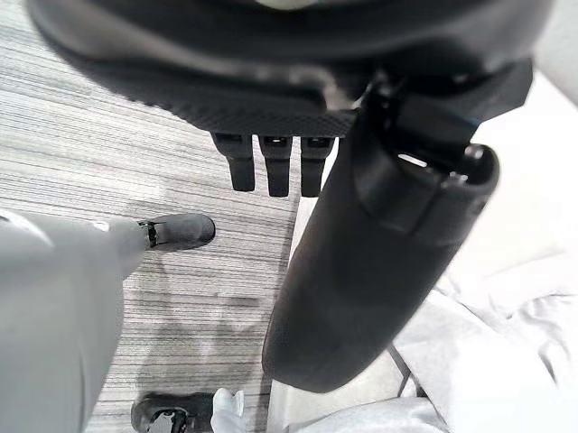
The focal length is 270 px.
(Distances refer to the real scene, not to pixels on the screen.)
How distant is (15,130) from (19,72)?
119 mm

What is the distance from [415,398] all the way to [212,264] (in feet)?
1.541

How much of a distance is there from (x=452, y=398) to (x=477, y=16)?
0.910 ft

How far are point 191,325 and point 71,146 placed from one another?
0.427 m

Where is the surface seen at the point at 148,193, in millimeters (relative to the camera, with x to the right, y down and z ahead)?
(-319, -69, 570)

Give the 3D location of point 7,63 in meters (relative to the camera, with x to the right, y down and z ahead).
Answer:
(-0.573, -0.317, 0.514)

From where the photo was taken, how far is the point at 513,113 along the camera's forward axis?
0.337 meters

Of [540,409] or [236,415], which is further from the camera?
[236,415]

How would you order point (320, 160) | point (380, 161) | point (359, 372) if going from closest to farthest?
point (380, 161) < point (359, 372) < point (320, 160)

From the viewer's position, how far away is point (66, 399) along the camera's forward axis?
173 millimetres

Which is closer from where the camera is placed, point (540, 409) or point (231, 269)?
point (540, 409)

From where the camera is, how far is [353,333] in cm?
6.2

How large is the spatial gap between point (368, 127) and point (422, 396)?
10.45 inches

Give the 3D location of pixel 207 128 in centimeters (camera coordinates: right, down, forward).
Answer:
(-2.5, -2.6, 7.2)

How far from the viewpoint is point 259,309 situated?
24.45 inches

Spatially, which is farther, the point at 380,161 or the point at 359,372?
the point at 359,372

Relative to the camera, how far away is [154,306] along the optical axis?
554 millimetres

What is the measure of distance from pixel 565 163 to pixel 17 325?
0.559 meters

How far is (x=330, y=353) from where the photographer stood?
0.066 meters

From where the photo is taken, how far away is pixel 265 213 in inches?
25.42

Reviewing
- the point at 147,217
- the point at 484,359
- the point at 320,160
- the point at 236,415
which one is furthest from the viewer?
the point at 147,217

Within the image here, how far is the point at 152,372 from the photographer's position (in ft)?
1.783

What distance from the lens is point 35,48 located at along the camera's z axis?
53.3 centimetres
